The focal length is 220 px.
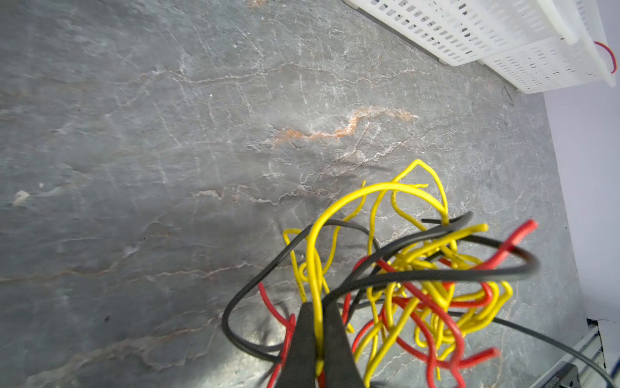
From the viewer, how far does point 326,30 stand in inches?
7.52

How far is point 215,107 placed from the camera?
13.5cm

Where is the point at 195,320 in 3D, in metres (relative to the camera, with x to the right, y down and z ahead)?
(-0.062, 0.063, 0.114)

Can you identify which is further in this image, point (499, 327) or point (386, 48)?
point (499, 327)

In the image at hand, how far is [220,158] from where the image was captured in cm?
13.2

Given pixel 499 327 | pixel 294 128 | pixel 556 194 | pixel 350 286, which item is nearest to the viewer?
pixel 350 286

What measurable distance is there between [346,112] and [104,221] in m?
0.171

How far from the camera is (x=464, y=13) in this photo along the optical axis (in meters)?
0.197

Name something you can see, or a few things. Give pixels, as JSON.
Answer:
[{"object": "yellow strand", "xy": [313, 262]}]

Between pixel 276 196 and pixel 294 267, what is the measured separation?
0.148ft

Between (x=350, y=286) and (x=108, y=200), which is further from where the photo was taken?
(x=108, y=200)

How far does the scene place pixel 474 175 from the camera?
0.286m

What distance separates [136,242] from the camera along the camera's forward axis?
0.107 m

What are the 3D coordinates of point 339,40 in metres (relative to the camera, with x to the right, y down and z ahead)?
(0.023, -0.127, 0.197)

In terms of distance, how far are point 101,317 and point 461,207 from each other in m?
0.316

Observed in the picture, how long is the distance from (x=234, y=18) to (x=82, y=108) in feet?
0.337

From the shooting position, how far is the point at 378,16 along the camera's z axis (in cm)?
21.4

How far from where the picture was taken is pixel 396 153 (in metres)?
0.214
